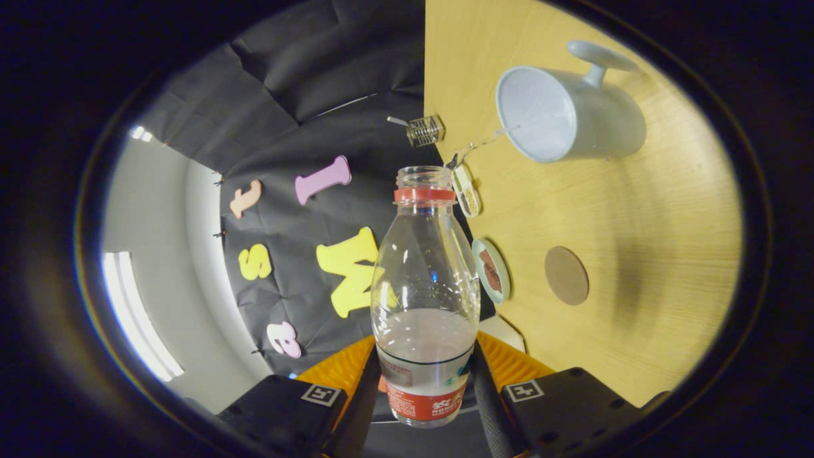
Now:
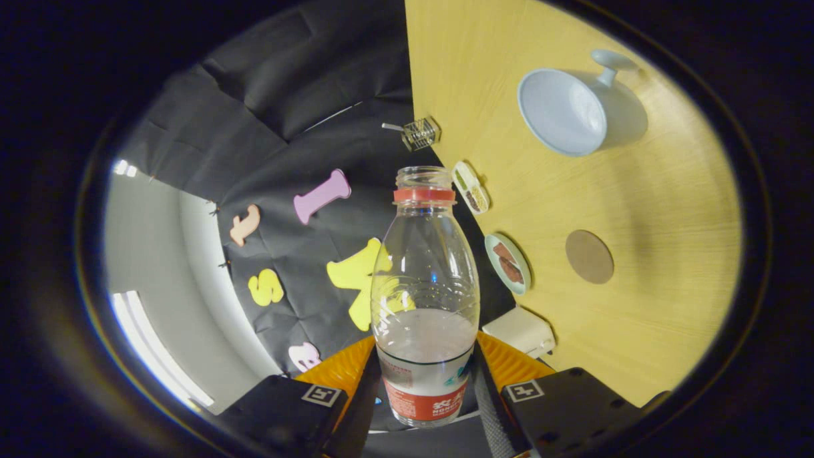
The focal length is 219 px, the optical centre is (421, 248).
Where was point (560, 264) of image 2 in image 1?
[538, 277]
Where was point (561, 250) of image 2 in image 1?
[540, 264]
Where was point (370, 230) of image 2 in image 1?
[364, 219]
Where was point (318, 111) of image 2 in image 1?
[334, 97]
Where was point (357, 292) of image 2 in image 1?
[342, 278]
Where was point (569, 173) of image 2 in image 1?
[557, 186]
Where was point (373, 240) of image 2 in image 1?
[365, 228]
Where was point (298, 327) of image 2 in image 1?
[280, 305]
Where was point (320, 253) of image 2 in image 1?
[313, 235]
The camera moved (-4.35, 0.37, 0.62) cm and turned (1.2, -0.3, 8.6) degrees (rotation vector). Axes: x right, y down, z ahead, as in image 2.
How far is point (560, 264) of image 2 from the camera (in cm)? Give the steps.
Match in image 1: (538, 277)
Lens distortion: too large to triangulate
Depth ≈ 41.0 cm
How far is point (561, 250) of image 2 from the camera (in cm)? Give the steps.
Match in image 1: (540, 264)
Lens distortion: too large to triangulate
Depth ≈ 38.8 cm
